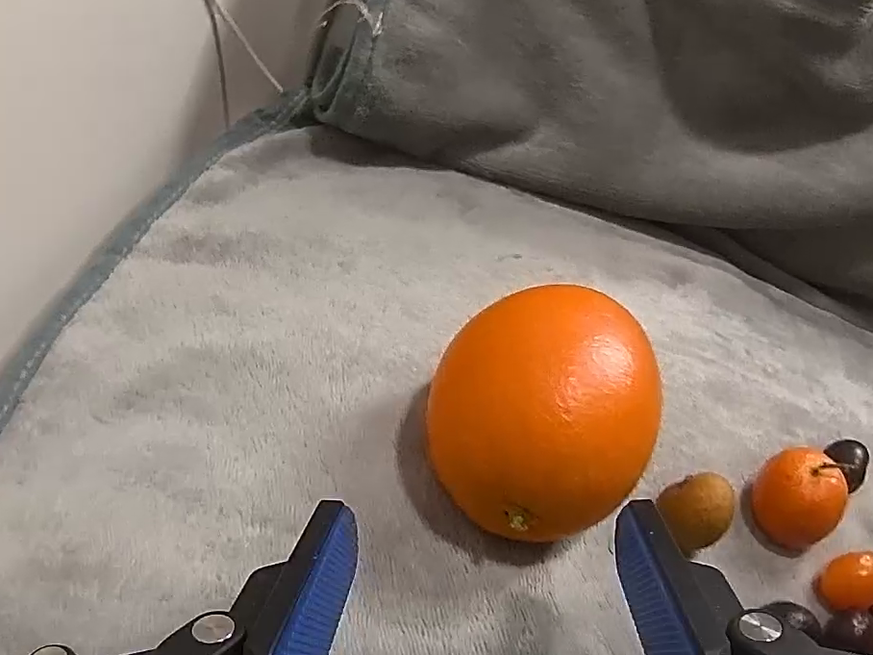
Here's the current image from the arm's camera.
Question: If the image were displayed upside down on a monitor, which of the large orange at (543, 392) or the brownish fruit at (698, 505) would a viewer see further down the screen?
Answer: the large orange

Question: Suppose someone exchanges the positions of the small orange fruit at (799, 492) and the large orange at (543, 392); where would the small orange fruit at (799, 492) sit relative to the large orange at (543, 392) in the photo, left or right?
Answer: left

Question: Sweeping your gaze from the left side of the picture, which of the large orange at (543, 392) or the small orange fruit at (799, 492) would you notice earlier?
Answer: the large orange

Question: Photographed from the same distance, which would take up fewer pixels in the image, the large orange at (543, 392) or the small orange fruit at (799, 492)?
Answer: the small orange fruit

